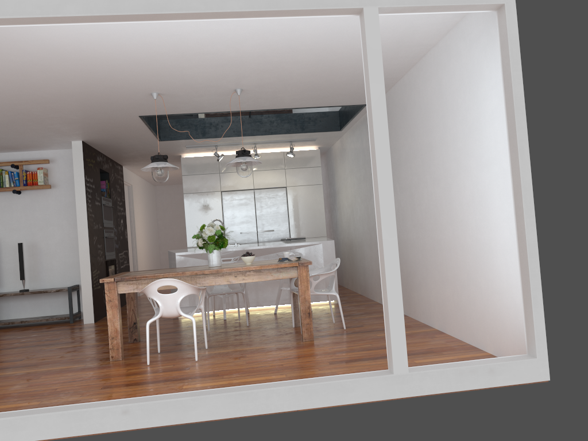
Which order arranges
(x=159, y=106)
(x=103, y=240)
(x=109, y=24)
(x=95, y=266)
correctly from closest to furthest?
(x=109, y=24) < (x=159, y=106) < (x=95, y=266) < (x=103, y=240)

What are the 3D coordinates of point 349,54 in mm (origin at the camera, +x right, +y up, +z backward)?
(485, 1435, -4411)

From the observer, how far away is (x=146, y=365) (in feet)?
13.9

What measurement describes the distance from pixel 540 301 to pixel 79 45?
3615 mm

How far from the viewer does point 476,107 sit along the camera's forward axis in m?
3.70

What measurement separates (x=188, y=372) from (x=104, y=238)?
4.49m

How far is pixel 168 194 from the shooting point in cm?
1312

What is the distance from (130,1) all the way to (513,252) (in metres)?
2.81

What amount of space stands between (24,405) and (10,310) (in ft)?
15.0

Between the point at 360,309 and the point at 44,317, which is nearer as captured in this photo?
the point at 360,309

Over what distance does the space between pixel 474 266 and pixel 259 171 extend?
538 cm

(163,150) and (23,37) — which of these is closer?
(23,37)

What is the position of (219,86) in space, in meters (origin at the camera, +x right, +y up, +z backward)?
(-0.73, 1.32, -5.02)

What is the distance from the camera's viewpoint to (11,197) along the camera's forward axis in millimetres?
7401

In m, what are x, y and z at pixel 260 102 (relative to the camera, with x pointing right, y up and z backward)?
(-0.37, 1.33, -5.75)

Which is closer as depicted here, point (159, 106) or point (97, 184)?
point (159, 106)

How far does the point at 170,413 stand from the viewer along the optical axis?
2.81 meters

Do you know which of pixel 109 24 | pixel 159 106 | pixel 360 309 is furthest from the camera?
pixel 360 309

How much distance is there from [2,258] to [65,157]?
1.72 meters

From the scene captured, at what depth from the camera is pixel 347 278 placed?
867cm

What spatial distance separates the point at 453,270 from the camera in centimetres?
430

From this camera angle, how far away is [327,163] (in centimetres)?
972

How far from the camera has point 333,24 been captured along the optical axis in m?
3.74
